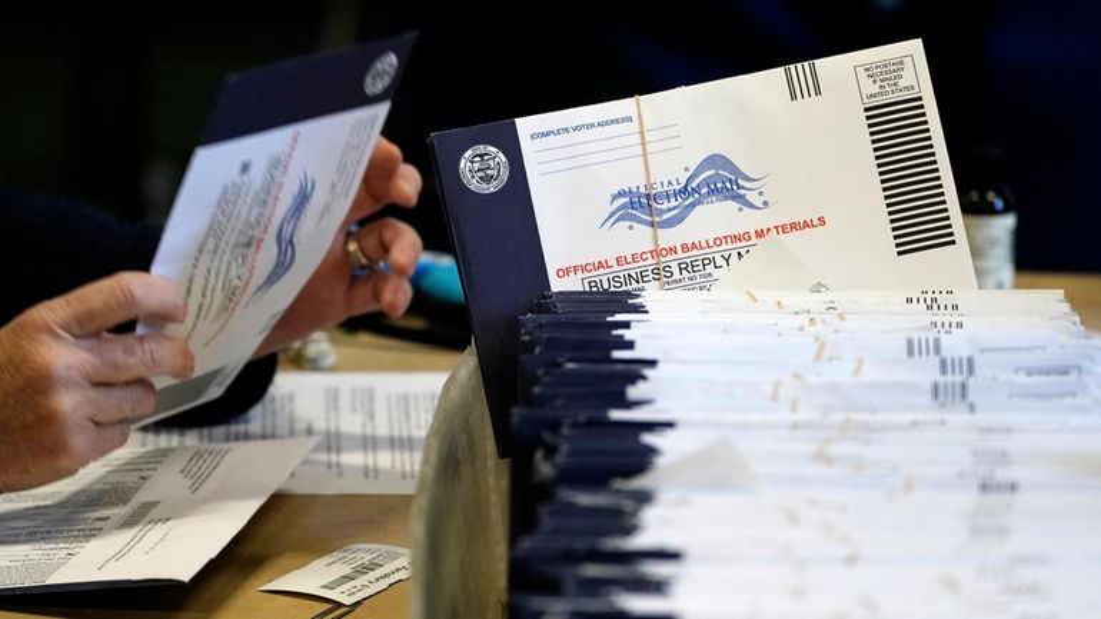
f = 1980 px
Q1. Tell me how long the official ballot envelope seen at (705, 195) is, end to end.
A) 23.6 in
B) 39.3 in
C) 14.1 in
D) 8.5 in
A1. D)

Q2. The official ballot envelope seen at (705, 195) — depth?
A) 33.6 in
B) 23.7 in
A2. A)

